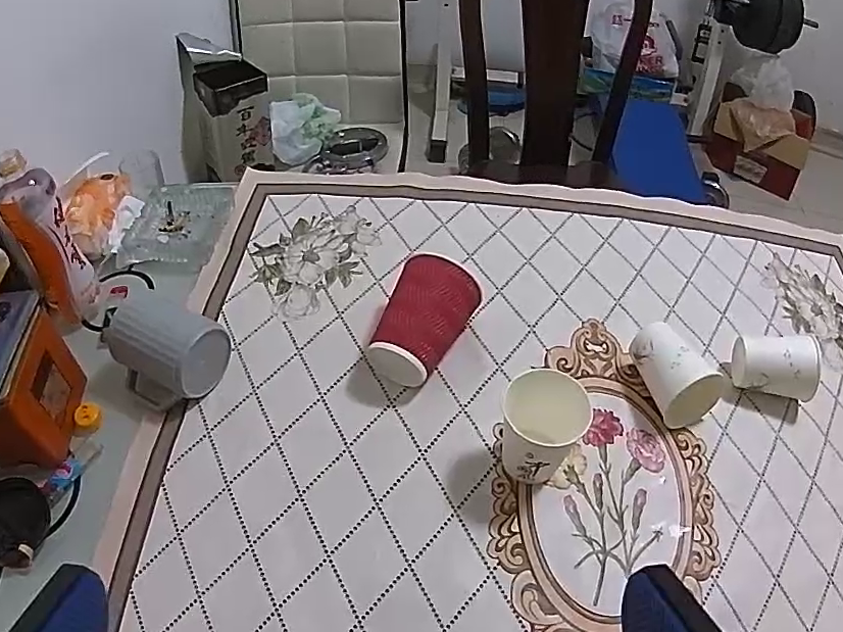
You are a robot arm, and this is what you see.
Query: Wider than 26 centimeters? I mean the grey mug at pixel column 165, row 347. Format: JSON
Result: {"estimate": false}
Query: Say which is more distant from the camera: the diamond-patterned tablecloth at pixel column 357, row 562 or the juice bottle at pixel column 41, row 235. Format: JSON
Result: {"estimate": "juice bottle"}
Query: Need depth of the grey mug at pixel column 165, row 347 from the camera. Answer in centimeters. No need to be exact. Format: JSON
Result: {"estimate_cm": 55}
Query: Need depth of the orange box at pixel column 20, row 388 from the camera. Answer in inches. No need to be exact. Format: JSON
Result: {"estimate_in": 19}
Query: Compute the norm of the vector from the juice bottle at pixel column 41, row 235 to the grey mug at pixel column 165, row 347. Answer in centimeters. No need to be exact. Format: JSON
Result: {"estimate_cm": 19}
